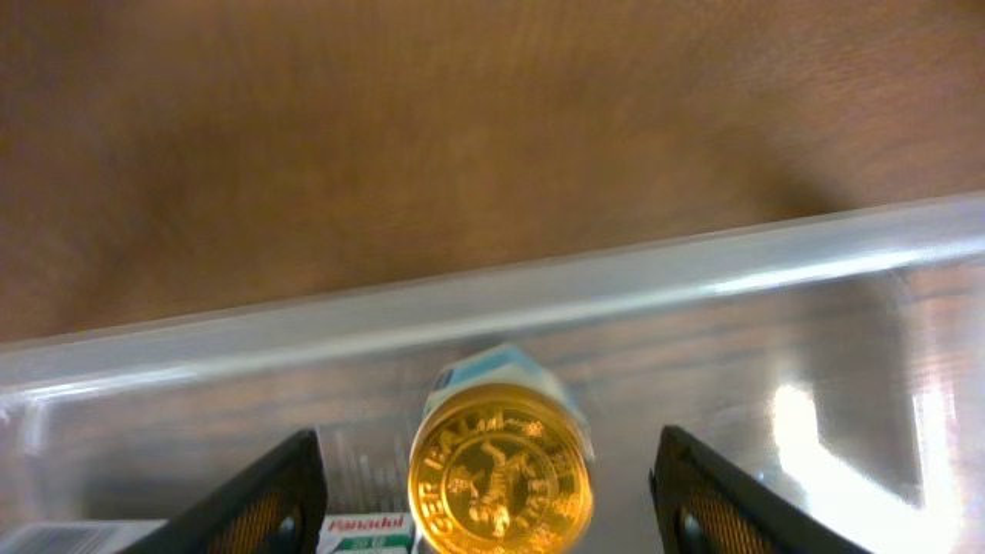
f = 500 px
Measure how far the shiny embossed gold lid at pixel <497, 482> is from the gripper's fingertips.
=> 0.013 meters
